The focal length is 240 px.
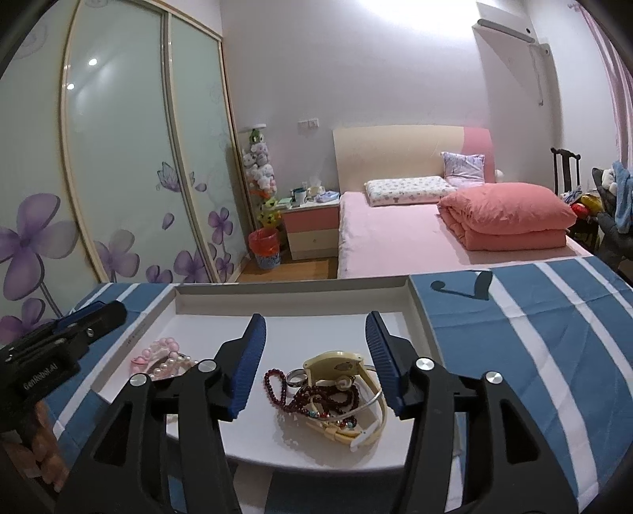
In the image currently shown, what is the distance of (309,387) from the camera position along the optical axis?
16.1cm

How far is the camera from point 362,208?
1.63 metres

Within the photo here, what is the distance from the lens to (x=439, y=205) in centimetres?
133.0

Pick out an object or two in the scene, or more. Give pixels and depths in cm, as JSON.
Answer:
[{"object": "cream wristwatch", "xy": [336, 365], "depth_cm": 17.4}, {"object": "shallow white tray", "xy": [419, 312], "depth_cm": 22.3}]

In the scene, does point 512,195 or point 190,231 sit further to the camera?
point 190,231

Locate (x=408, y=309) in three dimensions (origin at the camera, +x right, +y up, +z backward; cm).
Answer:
(10.2, -5.9, -25.3)

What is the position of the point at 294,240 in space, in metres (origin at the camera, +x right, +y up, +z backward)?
(-0.182, 0.132, -2.009)

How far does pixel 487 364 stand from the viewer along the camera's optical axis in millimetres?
170

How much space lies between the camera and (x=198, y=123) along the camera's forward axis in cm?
143.8

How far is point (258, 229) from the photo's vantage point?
7.493 feet

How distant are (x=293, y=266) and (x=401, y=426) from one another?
188.7 cm

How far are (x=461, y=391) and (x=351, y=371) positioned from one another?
0.408ft

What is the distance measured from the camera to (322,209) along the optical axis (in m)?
1.85

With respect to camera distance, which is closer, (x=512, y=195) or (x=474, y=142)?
(x=512, y=195)

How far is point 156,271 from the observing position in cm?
110.0

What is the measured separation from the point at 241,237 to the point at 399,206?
1349mm

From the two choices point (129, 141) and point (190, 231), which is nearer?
point (129, 141)

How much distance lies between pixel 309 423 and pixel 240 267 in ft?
6.57
